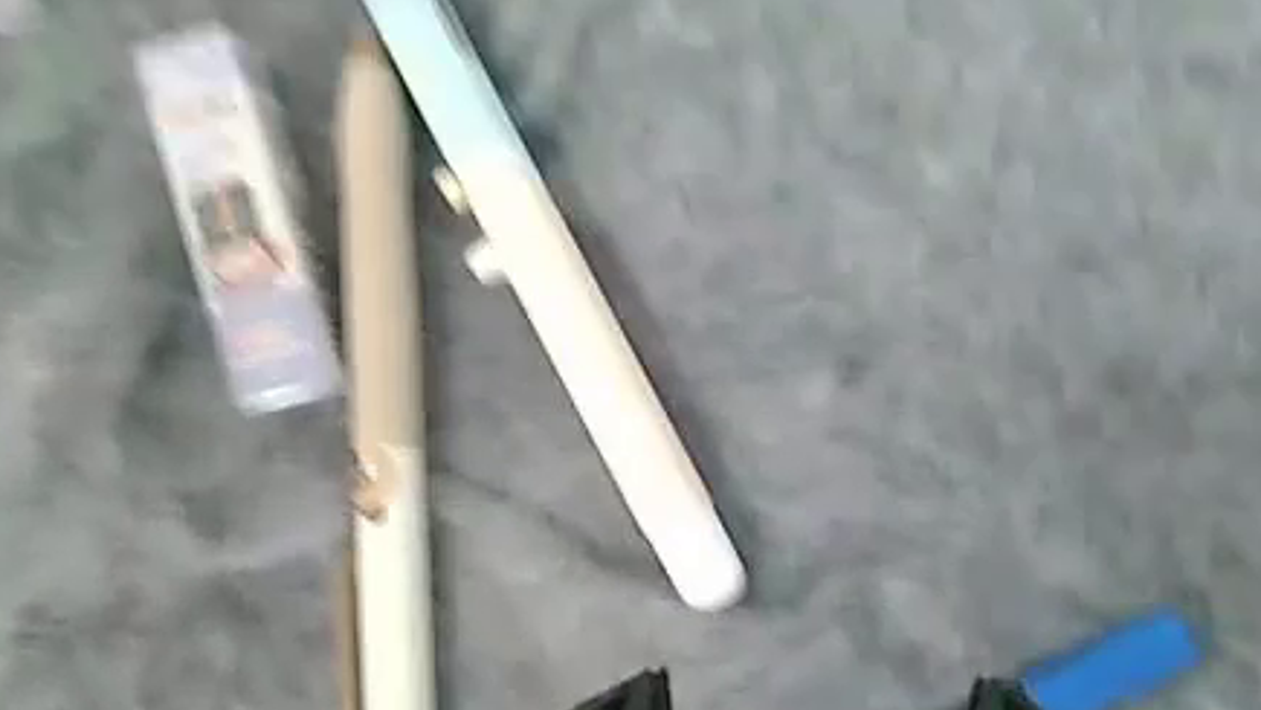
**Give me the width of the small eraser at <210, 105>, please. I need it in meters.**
0.018 meters

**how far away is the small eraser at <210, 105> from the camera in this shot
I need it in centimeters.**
20.9 centimeters

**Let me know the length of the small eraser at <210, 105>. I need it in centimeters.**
6.2 centimeters

